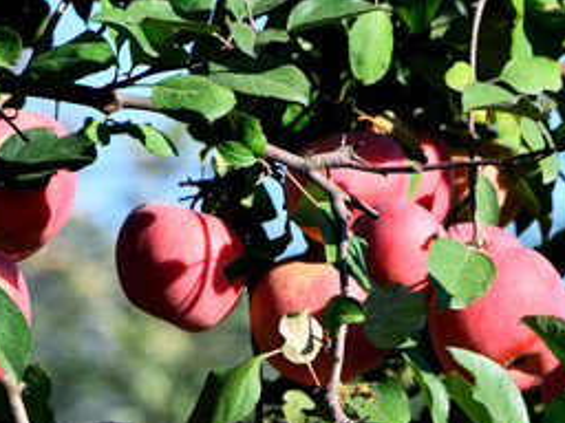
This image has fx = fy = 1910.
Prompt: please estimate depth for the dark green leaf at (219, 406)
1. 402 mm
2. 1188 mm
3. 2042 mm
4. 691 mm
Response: 2

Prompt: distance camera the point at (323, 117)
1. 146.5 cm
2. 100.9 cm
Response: 1

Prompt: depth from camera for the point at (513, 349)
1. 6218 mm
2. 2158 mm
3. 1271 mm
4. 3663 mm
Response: 3

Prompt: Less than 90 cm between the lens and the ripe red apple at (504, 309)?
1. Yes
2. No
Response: 2

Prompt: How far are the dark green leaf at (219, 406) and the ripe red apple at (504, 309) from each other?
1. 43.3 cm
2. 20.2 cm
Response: 2

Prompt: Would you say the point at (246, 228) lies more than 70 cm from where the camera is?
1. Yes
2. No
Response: 1

